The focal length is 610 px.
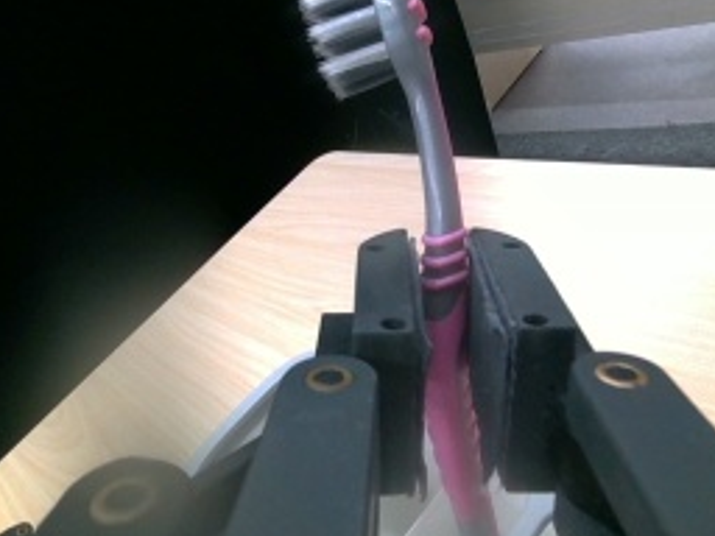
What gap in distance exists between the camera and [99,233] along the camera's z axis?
116.6 cm

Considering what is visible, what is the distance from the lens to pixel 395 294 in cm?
8.6

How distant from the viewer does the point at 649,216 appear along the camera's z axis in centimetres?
35.4

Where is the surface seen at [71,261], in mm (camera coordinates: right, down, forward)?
(-528, -14, 1144)

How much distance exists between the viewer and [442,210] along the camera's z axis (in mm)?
97

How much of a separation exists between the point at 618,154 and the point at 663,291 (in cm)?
129.7

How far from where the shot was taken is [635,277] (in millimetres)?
326

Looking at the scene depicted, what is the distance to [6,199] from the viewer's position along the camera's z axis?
3.476 feet

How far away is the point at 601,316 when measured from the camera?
317 millimetres

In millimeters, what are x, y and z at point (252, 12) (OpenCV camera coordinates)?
(-223, -548, 1288)

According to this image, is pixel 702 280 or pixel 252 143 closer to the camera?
pixel 702 280

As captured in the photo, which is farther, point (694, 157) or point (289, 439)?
point (694, 157)

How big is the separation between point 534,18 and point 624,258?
1.32m

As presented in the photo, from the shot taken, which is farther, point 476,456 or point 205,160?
point 205,160

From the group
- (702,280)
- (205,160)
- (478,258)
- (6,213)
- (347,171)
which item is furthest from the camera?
(205,160)

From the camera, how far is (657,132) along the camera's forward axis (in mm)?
1459

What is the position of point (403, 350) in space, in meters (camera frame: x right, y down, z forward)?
(0.006, 0.010, 0.077)

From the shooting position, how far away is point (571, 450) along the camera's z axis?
75mm

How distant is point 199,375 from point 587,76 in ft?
5.63

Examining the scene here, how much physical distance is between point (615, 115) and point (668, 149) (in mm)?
228

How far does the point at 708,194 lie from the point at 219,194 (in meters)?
1.10

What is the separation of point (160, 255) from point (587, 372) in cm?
125.9

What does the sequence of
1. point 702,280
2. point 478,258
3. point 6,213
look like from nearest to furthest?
point 478,258 → point 702,280 → point 6,213
